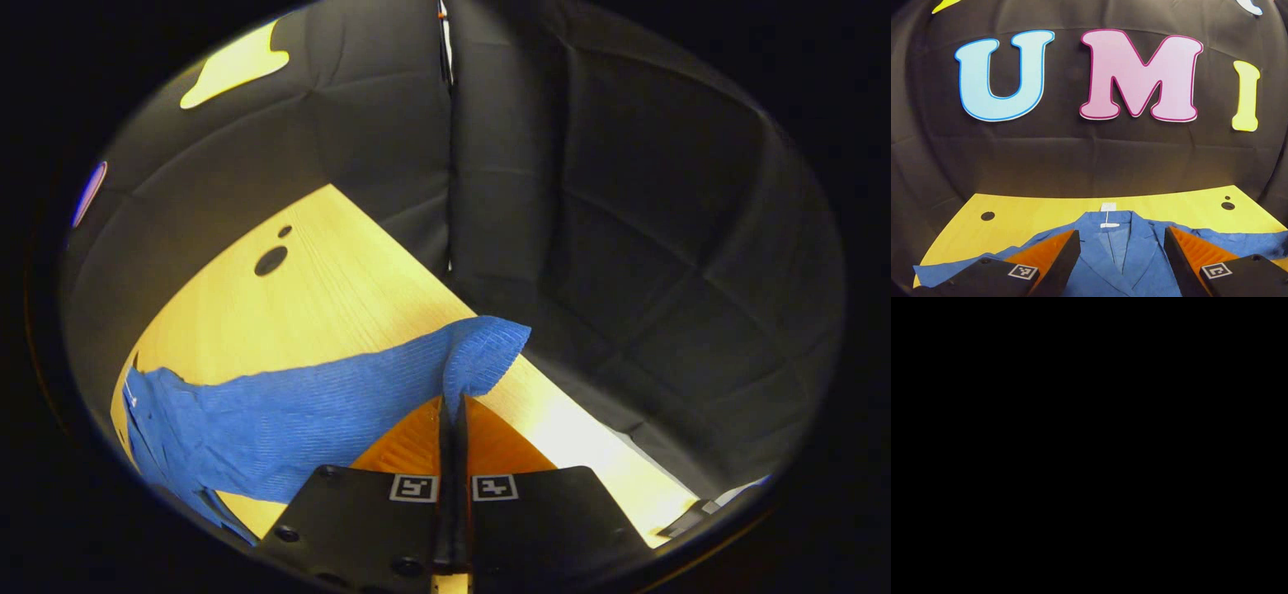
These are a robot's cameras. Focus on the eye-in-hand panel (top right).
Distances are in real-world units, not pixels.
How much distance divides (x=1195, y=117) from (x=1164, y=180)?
0.285 meters

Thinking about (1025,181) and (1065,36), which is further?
(1025,181)

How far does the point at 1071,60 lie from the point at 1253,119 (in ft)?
2.277

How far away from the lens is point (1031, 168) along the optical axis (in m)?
0.611

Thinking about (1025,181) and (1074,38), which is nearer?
(1074,38)

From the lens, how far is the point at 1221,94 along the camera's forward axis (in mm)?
499

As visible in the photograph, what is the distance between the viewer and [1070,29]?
44.9cm

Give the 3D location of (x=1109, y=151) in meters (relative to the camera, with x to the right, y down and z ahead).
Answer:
(0.061, 0.010, 0.590)

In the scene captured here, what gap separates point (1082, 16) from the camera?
43.1 centimetres

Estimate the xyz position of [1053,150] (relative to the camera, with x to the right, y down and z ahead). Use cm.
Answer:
(-11.4, 0.8, 58.7)

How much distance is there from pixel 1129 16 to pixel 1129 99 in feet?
1.001

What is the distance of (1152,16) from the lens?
0.422m

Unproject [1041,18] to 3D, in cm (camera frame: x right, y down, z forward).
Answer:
(-16.5, -43.9, 43.1)

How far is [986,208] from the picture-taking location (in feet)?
1.874

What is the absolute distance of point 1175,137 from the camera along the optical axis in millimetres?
569

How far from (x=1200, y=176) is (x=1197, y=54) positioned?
50.9cm

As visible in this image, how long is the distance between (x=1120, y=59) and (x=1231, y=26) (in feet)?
1.556

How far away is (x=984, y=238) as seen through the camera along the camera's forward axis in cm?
43.1

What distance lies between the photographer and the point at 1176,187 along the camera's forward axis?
653 millimetres

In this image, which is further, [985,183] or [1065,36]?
[985,183]

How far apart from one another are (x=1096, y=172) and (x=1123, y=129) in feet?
0.607
